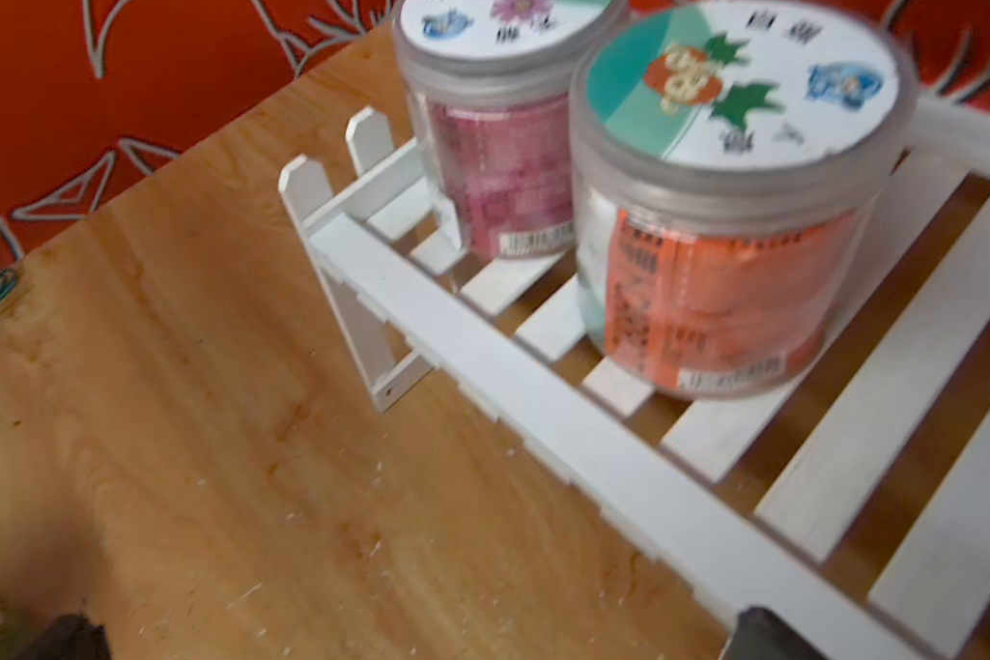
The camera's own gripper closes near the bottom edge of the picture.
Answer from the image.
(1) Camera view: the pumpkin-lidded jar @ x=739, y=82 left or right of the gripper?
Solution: right
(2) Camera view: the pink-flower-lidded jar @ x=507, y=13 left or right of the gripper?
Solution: right
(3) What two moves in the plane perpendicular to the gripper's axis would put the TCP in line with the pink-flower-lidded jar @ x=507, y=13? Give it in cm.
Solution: right: 3.1; up: 6.4
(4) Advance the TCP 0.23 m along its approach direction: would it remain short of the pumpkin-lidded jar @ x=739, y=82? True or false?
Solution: false
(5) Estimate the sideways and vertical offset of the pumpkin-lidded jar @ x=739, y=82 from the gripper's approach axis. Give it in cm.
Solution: right: 8.5; up: 5.4
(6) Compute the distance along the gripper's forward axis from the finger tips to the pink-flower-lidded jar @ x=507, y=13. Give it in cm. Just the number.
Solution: 17.4
